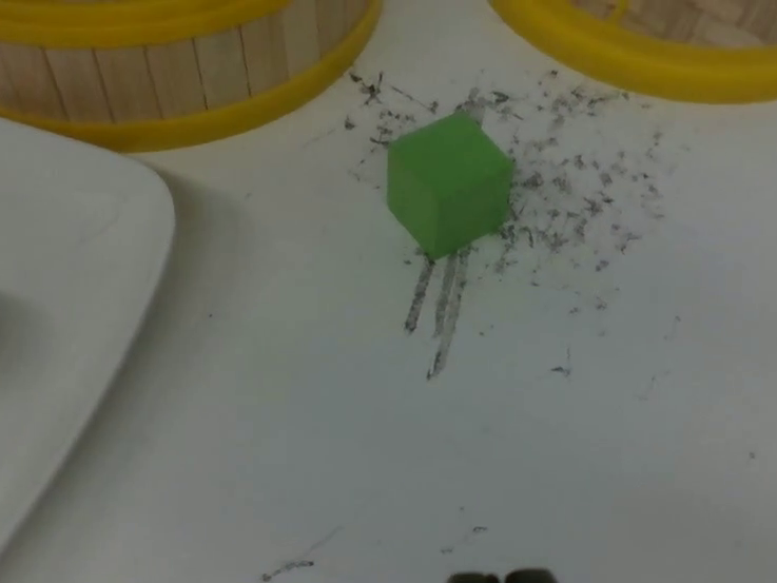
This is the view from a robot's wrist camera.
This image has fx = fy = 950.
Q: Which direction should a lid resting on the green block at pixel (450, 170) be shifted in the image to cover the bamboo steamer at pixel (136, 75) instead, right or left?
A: left
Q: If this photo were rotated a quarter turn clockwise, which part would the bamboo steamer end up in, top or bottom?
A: top
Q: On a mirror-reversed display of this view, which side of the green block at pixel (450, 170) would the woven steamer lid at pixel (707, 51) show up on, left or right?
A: left
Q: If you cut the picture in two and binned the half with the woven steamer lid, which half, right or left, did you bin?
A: right
